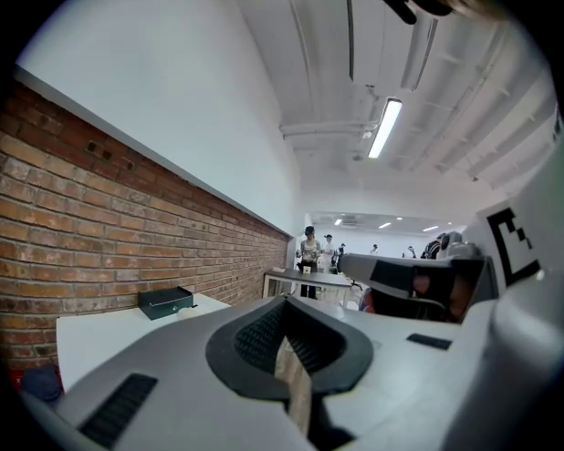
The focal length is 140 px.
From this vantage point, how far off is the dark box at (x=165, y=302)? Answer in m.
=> 0.460 metres.
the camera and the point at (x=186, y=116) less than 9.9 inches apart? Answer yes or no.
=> No.
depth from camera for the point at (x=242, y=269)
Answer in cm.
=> 137.1 centimetres.
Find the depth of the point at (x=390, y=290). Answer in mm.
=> 90 millimetres.
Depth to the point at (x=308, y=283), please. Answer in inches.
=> 69.3 inches.
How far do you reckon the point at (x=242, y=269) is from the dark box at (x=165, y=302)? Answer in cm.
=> 92.5 centimetres.
